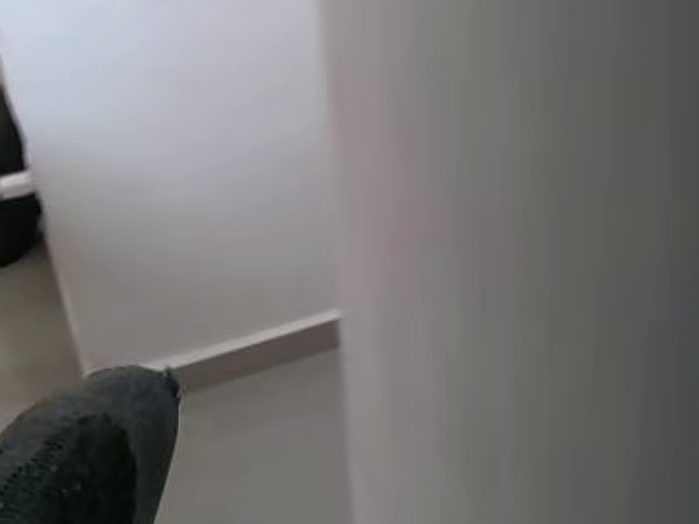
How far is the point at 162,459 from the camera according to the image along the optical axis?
0.283 feet

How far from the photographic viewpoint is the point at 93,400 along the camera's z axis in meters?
0.081

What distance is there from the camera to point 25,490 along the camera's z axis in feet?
0.224

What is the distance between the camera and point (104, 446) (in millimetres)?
76

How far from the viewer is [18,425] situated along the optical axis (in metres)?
0.078

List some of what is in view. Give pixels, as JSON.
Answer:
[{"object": "leg", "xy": [636, 290]}]

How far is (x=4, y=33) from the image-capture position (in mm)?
906
